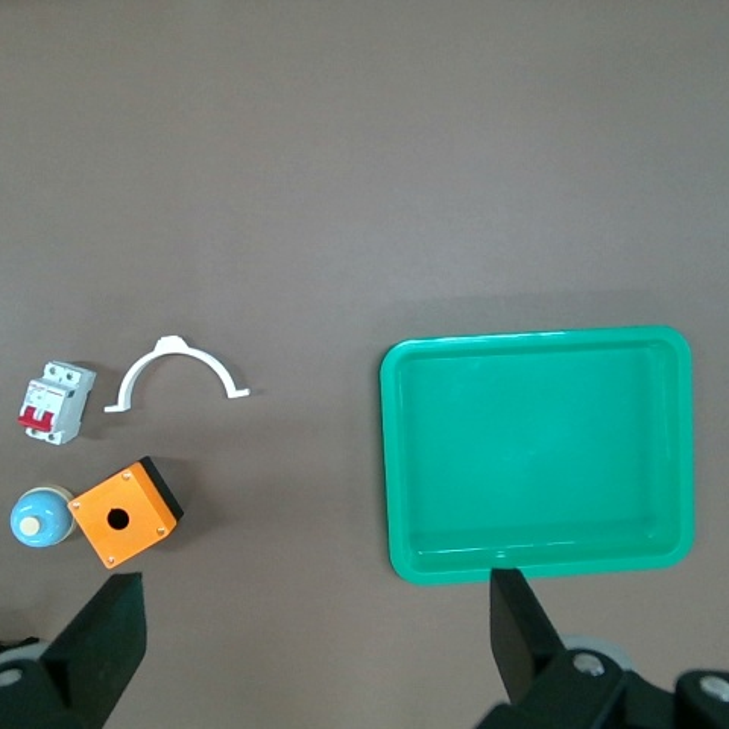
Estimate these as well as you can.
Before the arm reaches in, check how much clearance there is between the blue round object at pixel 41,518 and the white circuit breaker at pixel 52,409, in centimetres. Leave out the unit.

5.7

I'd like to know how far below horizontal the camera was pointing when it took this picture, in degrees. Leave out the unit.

86

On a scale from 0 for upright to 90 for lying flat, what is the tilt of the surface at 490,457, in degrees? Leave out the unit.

90

